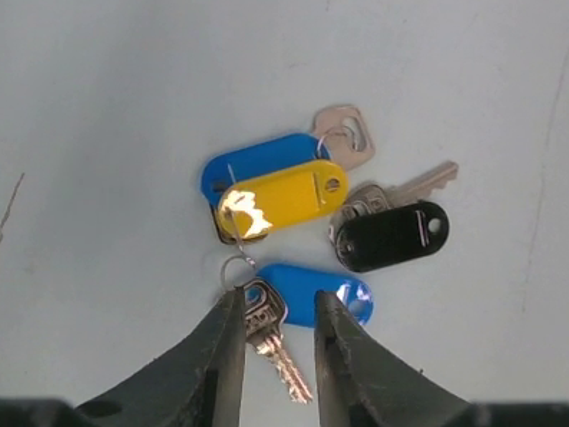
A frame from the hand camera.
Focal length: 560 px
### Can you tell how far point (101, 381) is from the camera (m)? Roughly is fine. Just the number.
0.20

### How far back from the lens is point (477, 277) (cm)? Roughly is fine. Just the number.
24

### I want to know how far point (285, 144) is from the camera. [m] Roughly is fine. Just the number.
0.21

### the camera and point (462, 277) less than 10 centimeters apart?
no

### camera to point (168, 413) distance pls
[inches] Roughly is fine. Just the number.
3

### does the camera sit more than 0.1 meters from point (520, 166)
yes

